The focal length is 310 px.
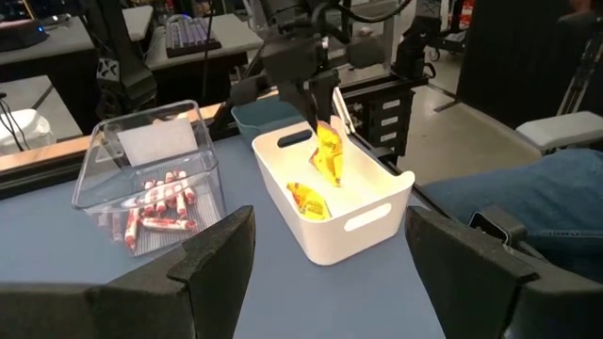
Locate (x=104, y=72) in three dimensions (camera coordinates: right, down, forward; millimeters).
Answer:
(-309, -155, 467)

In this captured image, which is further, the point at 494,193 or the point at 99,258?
the point at 494,193

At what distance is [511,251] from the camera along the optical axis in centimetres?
7.0

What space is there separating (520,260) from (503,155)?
2.084 m

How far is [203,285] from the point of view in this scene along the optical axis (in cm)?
6.5

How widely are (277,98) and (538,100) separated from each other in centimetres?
188.0

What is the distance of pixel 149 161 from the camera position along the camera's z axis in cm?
52.9

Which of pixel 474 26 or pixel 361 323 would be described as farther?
pixel 474 26

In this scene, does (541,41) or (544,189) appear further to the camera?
(541,41)

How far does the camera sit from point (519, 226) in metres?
0.302

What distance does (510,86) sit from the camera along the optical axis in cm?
193.3

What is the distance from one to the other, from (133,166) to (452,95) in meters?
2.590

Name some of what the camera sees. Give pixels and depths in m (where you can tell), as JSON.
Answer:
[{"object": "yellow packet", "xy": [328, 154], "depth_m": 0.364}, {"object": "clear tray", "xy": [151, 188]}, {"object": "teal tray", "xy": [264, 115], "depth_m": 0.590}]

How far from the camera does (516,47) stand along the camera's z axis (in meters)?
1.828

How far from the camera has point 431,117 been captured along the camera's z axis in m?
2.260

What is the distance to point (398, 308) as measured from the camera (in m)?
0.300

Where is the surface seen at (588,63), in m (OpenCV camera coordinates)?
(1.406, -0.539, 1.496)

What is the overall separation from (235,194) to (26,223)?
31.3cm
